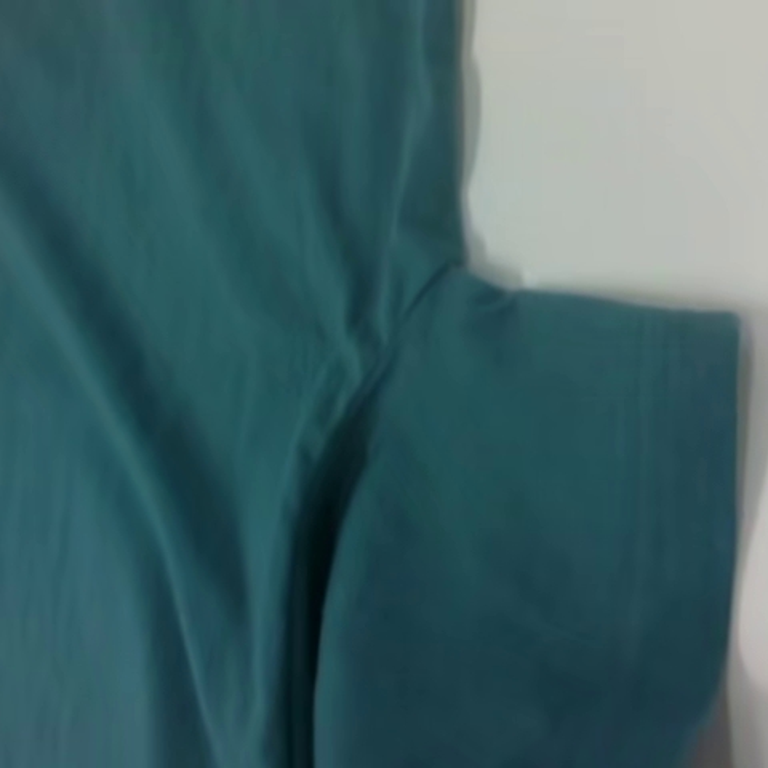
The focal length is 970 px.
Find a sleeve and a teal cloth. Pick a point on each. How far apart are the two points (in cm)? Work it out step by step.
Sleeve: pixel (528, 592), depth ≈ 22.8 cm
Teal cloth: pixel (176, 463), depth ≈ 30.7 cm
Offset in the image plane ≈ 9.5 cm
Depth offset = 30.7 − 22.8 = 7.9 cm
Distance = √(offset in the image plane² + depth offset²) = √(9.5² + 7.9²) = 12.4 cm
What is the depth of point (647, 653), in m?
0.21
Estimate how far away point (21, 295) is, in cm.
38.3
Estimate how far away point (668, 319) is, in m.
0.23
